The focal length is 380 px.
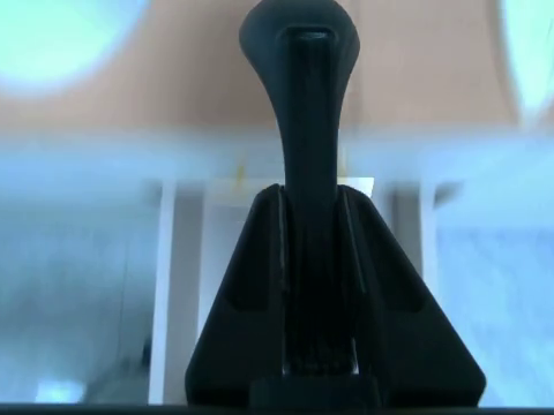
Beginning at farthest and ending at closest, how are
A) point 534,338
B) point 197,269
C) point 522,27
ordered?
point 534,338, point 197,269, point 522,27

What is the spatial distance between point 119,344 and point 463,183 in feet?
3.139

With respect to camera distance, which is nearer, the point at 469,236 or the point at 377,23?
the point at 377,23

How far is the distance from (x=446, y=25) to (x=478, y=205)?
1.271 feet

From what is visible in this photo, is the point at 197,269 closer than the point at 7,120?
No

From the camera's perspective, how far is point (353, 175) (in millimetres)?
363

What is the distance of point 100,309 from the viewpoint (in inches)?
40.44

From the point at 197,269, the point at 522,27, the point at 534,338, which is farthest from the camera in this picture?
the point at 534,338

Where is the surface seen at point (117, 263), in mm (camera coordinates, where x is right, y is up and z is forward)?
(-433, -151, 1028)

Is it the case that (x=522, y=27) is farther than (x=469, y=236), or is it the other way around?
(x=469, y=236)

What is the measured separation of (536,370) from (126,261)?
1074 mm

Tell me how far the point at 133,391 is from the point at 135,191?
1.662 feet

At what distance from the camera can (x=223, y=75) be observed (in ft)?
0.790

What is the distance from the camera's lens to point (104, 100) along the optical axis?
0.242 m

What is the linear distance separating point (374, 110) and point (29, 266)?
1133mm

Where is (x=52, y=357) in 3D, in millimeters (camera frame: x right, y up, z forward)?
(-615, -413, 1040)

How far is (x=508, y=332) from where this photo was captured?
91.2 cm

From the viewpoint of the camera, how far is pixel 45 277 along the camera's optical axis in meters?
1.047

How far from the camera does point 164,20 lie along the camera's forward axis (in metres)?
0.249

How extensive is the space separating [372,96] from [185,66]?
120 mm

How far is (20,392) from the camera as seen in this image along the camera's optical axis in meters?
1.052

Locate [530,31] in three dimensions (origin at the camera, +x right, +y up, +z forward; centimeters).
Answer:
(15.3, 10.6, 22.3)

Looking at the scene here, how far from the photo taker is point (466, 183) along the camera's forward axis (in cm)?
41.7
